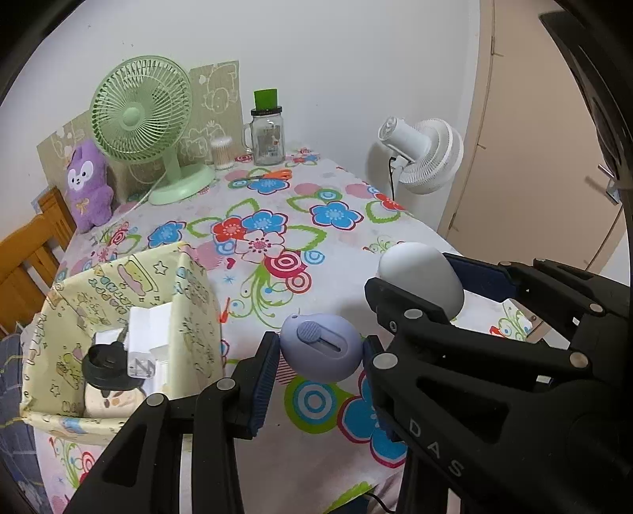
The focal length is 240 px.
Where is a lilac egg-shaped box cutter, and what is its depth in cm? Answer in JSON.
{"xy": [321, 348], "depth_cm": 11.4}
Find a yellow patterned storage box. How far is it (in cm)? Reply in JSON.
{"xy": [119, 316], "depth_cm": 19.8}
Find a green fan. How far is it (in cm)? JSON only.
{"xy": [146, 119], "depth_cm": 26.3}
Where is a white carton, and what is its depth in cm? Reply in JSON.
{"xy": [152, 328], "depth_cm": 17.5}
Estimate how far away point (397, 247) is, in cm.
13.1
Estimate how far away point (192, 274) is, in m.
0.178
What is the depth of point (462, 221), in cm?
116.3
